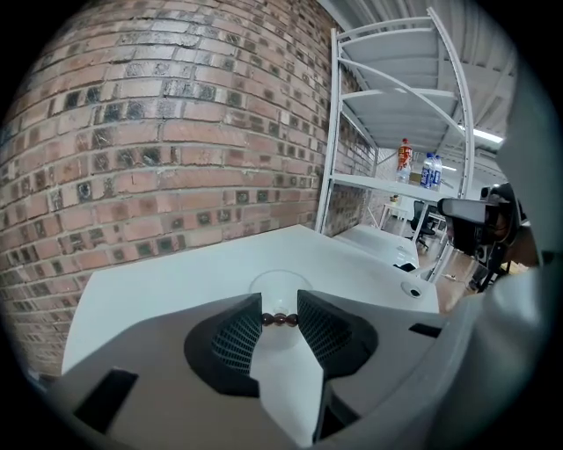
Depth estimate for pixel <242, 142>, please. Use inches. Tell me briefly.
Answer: Looking through the camera, pixel <242, 142> is about 14.3 inches away.
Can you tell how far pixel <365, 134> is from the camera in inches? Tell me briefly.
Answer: The depth of pixel <365, 134> is 32.8 inches.
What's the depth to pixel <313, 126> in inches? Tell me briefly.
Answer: Looking through the camera, pixel <313, 126> is about 20.6 inches away.
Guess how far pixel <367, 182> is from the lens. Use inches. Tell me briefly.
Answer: Pixel <367, 182> lies at roughly 19.1 inches from the camera.
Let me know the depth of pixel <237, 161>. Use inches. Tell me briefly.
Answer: The scene depth at pixel <237, 161> is 14.8 inches.
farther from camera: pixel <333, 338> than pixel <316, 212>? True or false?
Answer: false
